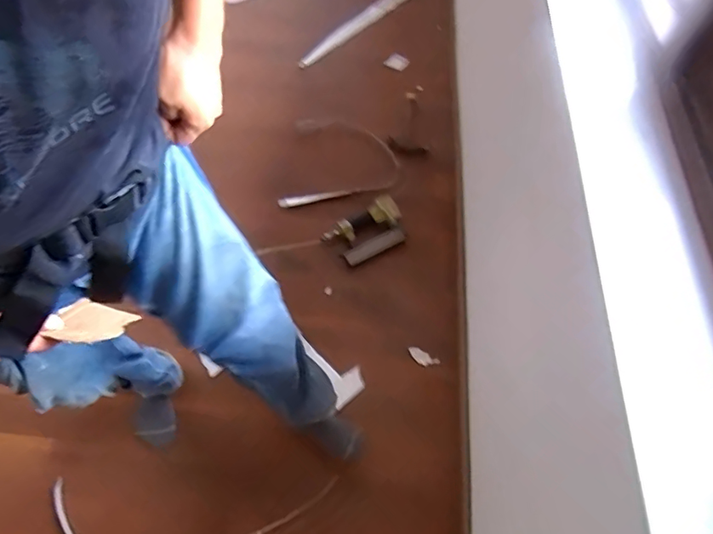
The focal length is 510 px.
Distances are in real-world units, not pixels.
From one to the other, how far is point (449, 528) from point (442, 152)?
1.278 metres

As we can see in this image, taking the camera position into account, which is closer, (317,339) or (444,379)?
(444,379)

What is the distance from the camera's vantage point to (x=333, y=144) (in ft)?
6.486

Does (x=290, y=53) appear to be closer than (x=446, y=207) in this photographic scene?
No

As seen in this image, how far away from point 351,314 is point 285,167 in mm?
659

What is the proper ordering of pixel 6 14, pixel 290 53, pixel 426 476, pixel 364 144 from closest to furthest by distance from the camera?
pixel 6 14, pixel 426 476, pixel 364 144, pixel 290 53

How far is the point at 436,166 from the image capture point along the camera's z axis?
1.901 m

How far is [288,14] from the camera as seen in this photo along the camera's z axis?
2322mm

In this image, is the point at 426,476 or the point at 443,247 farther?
the point at 443,247

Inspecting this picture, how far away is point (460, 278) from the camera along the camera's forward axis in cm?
159.2

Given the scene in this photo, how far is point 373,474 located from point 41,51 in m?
1.389

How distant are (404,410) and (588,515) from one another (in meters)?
0.520

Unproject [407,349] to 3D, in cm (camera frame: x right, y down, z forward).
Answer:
(15.0, 23.9, 148.7)

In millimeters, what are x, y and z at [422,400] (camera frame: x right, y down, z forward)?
(185, 374, 1437)

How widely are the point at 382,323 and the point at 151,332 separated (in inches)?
25.87

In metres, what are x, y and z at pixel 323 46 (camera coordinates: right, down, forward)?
(-0.146, -0.986, 2.286)

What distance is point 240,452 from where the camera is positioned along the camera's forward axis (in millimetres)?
1387

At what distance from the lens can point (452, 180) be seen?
72.22 inches

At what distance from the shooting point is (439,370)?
144.0 cm

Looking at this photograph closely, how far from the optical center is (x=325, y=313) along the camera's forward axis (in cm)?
160.2

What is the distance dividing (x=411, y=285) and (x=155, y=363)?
0.758 meters

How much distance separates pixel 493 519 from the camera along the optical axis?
142.9 cm

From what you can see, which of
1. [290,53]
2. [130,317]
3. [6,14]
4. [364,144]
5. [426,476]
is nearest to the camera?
[6,14]
